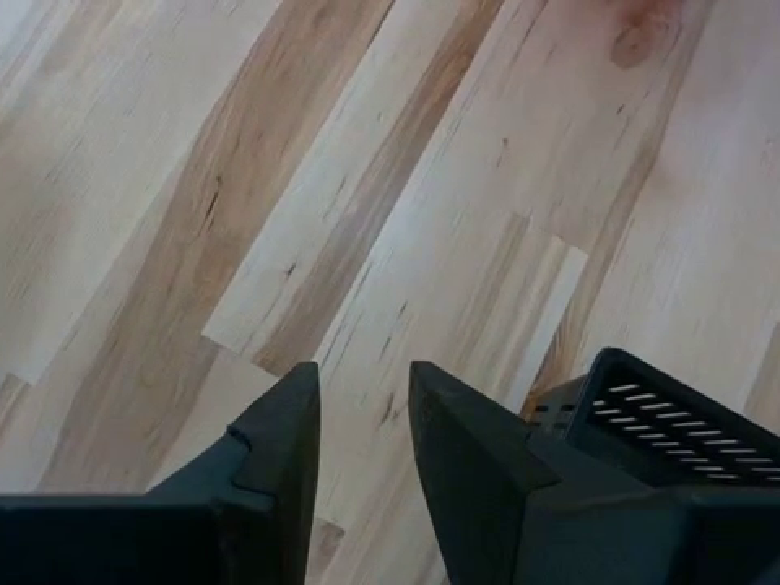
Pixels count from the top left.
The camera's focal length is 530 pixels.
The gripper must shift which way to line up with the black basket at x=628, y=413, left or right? Right!
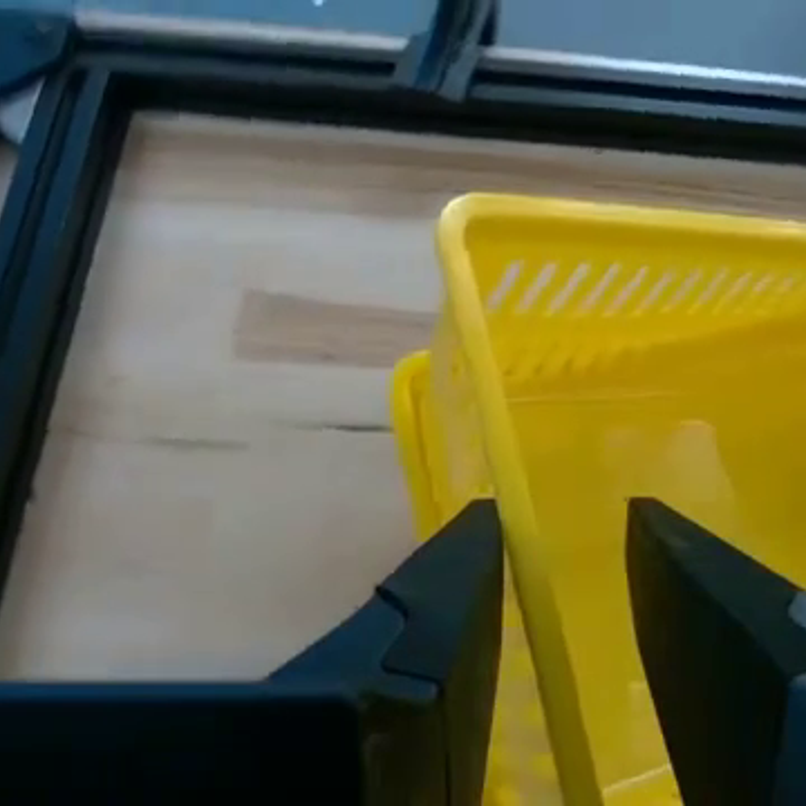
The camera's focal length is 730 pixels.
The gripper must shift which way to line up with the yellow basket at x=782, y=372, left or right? Right!
